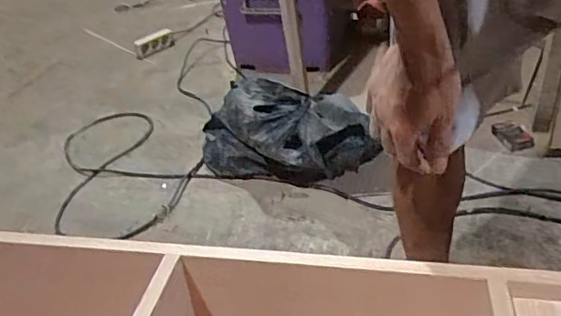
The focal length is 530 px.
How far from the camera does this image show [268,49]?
1788mm

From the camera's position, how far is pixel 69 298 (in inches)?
35.26

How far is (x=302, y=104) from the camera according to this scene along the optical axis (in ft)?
3.869

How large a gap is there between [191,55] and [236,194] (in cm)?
86.4

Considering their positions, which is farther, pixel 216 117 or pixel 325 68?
pixel 325 68

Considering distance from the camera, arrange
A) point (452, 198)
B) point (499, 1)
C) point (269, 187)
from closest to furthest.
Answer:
point (499, 1) < point (452, 198) < point (269, 187)

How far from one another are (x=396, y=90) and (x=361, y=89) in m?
1.204

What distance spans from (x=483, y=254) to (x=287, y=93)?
535mm

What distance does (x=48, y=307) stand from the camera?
0.865 metres

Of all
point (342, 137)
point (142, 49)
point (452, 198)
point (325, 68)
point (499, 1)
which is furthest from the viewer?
point (142, 49)

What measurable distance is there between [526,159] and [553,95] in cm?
16.6

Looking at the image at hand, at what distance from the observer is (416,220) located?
2.328ft

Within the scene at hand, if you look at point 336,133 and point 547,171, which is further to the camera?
point 547,171

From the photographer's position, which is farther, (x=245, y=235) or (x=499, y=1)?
(x=245, y=235)

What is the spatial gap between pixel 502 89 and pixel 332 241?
21.42 inches

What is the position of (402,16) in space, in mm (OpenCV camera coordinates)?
(123, -142, 532)

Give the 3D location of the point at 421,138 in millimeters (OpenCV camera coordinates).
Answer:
(150, -21, 562)

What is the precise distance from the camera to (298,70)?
4.524 feet

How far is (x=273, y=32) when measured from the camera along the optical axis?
179.4 centimetres

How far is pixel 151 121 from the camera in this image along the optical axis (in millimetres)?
1599

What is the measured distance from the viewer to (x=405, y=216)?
28.97 inches

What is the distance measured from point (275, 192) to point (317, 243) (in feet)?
0.625

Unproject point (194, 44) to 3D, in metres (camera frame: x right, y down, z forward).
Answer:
(-0.326, -0.429, 1.994)
